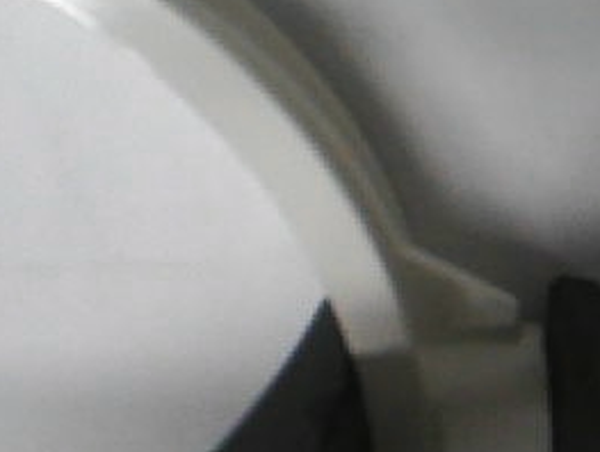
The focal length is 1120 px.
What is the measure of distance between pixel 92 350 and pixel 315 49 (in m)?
0.045

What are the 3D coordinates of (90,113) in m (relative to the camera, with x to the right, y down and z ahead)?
(-0.023, -0.013, 0.130)

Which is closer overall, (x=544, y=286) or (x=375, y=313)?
(x=375, y=313)

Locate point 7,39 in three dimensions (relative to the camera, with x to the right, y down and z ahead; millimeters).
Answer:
(-32, -21, 129)

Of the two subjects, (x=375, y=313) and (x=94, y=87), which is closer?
(x=375, y=313)

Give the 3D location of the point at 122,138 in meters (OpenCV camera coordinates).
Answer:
(-0.020, -0.010, 0.131)

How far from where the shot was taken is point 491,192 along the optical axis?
0.412 feet

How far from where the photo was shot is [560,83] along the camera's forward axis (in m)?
0.120

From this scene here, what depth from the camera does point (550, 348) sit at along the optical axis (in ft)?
0.324

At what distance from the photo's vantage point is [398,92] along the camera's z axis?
0.405 feet

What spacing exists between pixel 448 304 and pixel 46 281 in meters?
0.050

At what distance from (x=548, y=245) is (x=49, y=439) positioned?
0.064 meters

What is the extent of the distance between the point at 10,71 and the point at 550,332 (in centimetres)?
6.7

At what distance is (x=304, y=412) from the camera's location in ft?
0.301

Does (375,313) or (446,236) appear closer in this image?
(375,313)

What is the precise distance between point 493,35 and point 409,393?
0.147ft

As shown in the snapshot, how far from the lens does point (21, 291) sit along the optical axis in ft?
0.455

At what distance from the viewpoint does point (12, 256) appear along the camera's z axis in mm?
138

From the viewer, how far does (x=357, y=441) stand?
0.286ft

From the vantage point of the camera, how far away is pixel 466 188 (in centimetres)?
12.6
